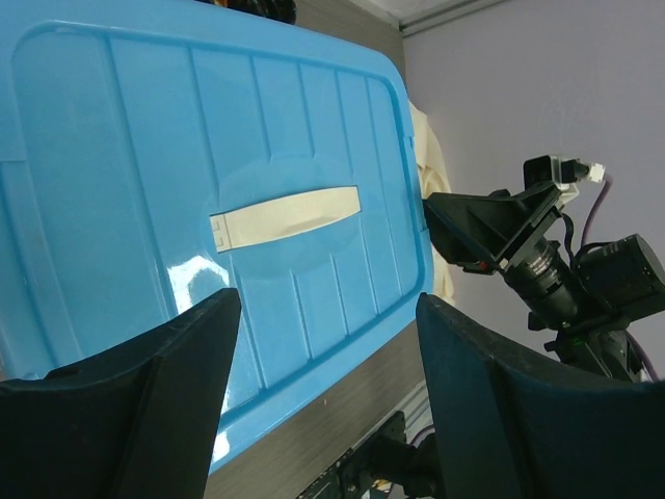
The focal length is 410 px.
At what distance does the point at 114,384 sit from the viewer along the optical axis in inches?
2.51

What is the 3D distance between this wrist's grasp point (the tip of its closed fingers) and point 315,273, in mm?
125

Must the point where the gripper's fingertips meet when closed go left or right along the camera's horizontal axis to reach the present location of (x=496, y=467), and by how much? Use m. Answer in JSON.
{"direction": "right", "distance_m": 0.034}

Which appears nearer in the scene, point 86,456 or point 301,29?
point 86,456

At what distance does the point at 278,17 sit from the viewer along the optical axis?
435 millimetres

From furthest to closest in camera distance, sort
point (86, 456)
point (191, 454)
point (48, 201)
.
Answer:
point (48, 201), point (191, 454), point (86, 456)

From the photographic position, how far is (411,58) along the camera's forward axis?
33.72 inches

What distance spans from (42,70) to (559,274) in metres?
0.391

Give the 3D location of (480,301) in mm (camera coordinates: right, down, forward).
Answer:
(311, 106, 854)

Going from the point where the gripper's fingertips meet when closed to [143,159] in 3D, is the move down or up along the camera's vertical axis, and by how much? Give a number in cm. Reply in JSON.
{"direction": "up", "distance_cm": 6.0}

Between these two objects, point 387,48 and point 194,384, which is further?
point 387,48

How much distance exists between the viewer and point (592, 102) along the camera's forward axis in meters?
0.685

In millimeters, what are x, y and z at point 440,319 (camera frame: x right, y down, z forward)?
(31, 19, 116)

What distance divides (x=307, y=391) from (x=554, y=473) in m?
0.209

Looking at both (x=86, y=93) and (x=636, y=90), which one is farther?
(x=636, y=90)

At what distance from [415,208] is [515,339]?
1.868 ft

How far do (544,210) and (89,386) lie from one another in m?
0.384

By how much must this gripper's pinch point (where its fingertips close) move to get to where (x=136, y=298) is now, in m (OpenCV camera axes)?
(-0.087, 0.005, 0.035)

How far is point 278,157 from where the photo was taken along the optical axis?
0.257 meters

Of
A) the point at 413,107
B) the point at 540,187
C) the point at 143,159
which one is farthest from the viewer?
the point at 413,107

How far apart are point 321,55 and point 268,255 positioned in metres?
0.146

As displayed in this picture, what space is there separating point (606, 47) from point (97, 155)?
2.604ft

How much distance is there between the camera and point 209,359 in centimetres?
11.1

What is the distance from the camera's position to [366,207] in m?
0.326

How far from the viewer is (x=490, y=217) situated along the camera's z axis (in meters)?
0.367

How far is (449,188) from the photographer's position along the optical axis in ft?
2.805

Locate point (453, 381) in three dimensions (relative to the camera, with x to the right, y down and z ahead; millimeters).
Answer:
(31, 33, 104)
